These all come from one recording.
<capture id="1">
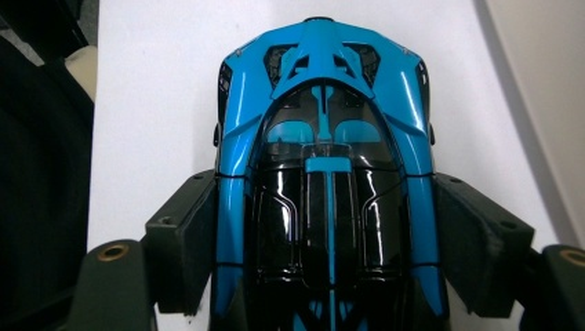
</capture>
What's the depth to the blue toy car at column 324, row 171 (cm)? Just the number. 7.5
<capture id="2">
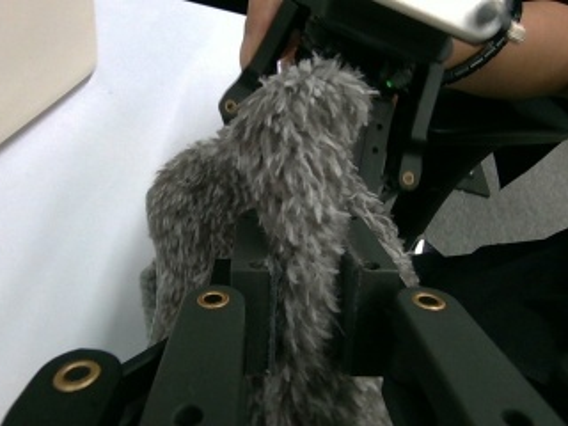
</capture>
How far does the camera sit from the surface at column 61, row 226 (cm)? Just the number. 25.1
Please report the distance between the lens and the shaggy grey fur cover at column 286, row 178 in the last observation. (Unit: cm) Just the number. 8.6
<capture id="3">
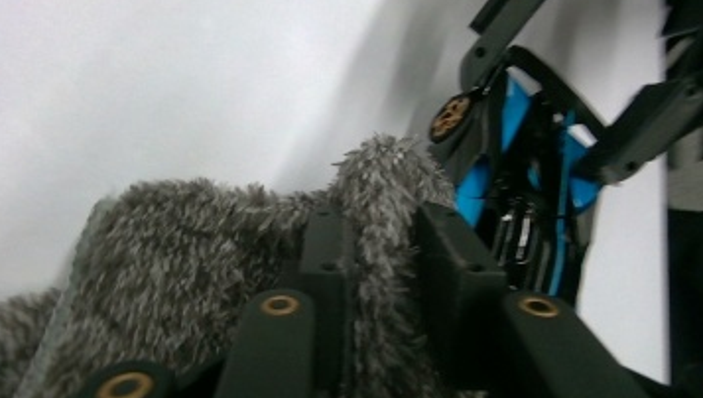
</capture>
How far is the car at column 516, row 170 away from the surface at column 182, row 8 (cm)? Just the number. 13.9
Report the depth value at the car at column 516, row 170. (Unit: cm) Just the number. 14.8
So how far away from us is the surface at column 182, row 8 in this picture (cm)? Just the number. 16.5
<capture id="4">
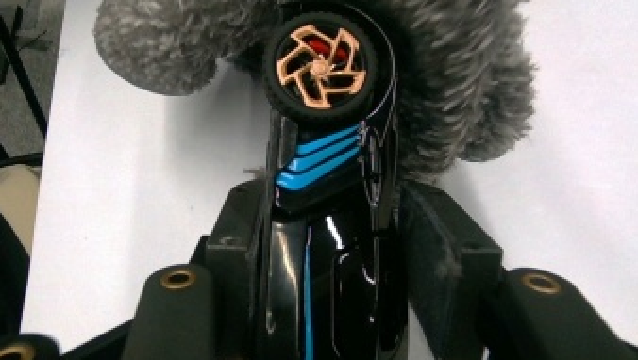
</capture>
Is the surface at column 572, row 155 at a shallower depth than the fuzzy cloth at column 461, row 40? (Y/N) N
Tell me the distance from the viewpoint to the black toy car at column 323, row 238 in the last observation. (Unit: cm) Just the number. 7.8
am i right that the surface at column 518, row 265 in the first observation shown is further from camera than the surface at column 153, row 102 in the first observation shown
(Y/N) N
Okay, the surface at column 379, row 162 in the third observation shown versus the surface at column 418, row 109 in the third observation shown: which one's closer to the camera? surface at column 379, row 162 in the third observation shown
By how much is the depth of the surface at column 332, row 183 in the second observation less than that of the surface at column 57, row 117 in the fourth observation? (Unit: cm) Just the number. 10.6
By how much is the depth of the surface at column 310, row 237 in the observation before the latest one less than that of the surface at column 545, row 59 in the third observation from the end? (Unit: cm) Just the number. 27.0
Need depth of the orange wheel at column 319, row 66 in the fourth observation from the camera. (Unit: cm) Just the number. 7.9
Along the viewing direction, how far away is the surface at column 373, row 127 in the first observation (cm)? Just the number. 8.0
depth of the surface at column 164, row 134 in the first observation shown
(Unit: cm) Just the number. 12.7
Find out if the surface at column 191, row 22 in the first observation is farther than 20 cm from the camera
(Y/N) N
